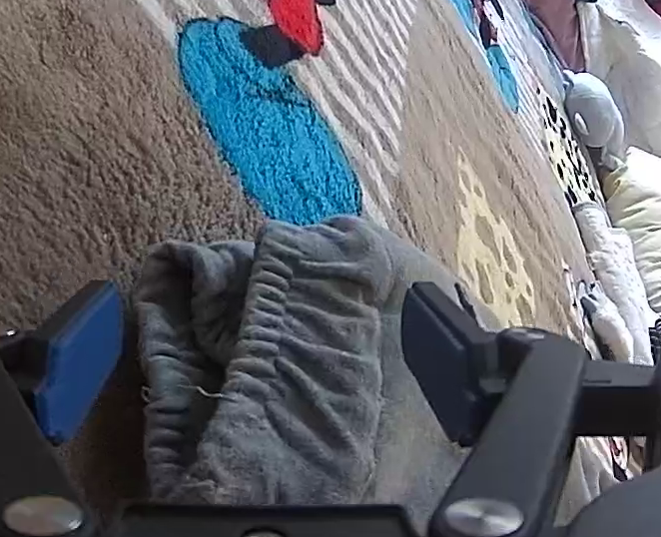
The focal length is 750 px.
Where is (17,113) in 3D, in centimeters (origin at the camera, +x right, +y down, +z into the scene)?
(-7.8, -3.7, 17.3)

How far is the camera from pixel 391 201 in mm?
369

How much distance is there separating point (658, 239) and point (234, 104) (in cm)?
104.9

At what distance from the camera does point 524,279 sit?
1.875 feet

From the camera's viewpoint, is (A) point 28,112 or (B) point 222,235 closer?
(A) point 28,112

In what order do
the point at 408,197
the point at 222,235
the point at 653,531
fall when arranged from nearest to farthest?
the point at 653,531
the point at 222,235
the point at 408,197

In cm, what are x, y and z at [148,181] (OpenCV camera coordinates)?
(-5.3, -2.5, 21.2)

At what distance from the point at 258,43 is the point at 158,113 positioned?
0.089 m

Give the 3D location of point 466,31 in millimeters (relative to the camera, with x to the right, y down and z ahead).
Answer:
(142, -236, 724)

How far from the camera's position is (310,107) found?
1.060 feet

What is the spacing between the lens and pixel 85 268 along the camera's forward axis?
0.179 meters

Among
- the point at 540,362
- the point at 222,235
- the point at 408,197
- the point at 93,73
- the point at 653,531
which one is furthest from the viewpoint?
the point at 408,197

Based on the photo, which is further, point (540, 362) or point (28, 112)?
point (28, 112)

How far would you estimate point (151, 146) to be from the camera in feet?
0.714

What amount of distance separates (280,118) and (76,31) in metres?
0.108

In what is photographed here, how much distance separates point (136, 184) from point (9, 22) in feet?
0.191

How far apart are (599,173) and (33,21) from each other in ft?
4.116

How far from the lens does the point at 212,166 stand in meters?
0.242

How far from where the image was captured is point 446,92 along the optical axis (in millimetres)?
539

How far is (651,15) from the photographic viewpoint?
1644 mm

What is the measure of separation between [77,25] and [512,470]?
181 millimetres

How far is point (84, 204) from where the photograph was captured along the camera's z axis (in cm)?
18.7

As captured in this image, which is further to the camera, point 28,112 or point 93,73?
point 93,73
